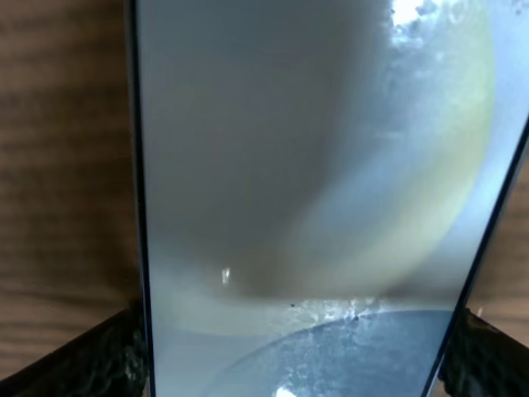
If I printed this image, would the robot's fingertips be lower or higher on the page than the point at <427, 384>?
higher
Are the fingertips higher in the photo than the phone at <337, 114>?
no
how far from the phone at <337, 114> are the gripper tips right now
57 mm
